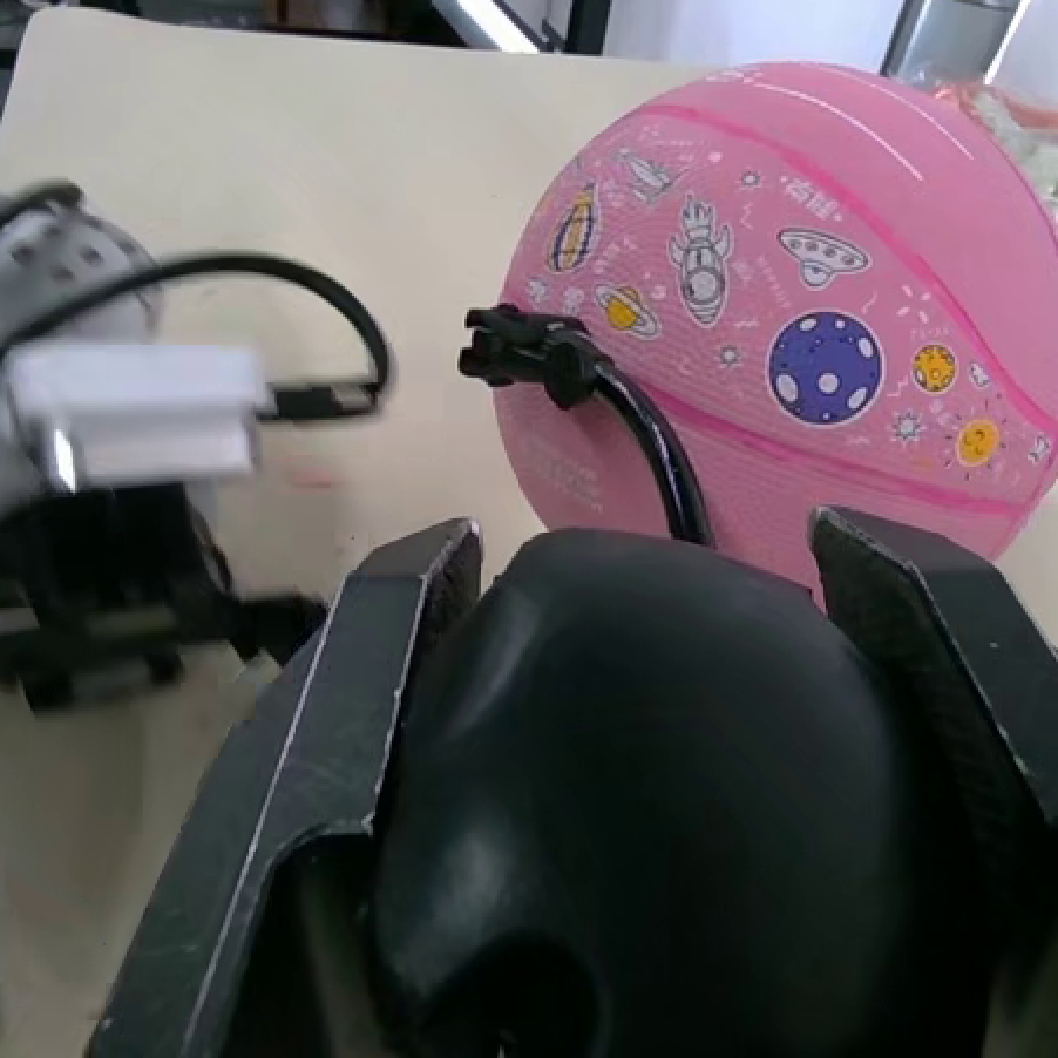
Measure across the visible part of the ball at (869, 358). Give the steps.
Real size ≈ 14.9 cm
Edges: (646, 103), (1018, 528)
Apparent size = √((1018 − 646)² + (528 − 103)²) = 565 px
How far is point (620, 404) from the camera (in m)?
0.19
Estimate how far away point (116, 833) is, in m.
0.23
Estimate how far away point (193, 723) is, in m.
0.26
